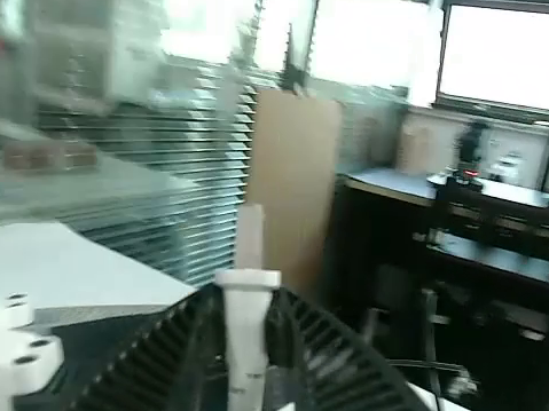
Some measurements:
the spot at pixel (350, 358)/the spot at pixel (507, 9) farther from lens: The spot at pixel (507, 9).
distance camera to the spot at pixel (51, 208): 870 mm.
the spot at pixel (384, 372) distance from lens: 98 mm.
